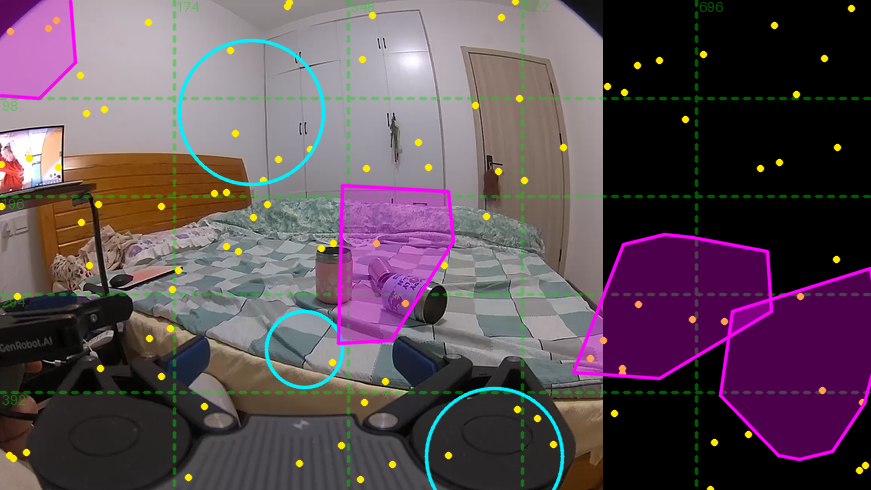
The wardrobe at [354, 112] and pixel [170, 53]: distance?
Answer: About 5.5 feet
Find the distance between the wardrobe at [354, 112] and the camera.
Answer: About 7.3 feet
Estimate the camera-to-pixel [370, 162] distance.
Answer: About 7.5 feet
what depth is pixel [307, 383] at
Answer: About 1.2 feet
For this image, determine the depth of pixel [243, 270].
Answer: About 3.0 feet
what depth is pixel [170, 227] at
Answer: About 5.5 feet
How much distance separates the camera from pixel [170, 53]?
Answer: About 4.8 feet
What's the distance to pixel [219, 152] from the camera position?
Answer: About 7.0 feet
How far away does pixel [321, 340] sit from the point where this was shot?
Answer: About 1.5 feet
